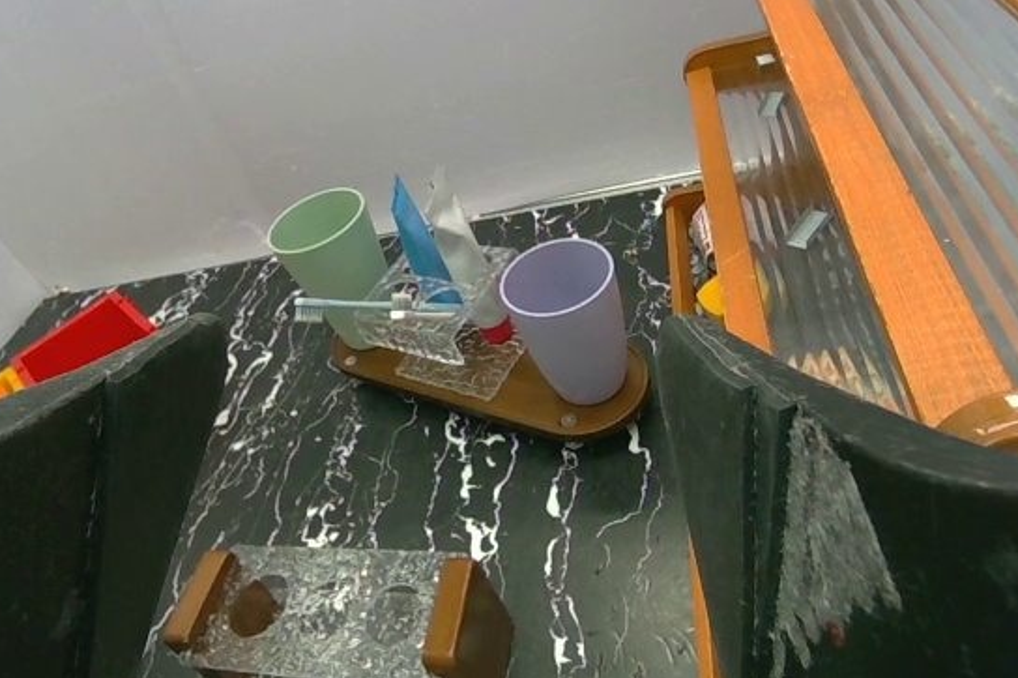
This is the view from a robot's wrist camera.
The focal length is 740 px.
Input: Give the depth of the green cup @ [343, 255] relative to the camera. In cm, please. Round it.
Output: The depth is 59 cm.
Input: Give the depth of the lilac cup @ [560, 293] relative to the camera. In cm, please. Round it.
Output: The depth is 53 cm.
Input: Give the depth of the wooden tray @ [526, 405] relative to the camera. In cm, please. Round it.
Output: The depth is 55 cm.
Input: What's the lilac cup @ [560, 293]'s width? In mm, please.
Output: Just about 70 mm.
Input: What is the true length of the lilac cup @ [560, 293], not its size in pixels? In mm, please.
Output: 116 mm end to end.
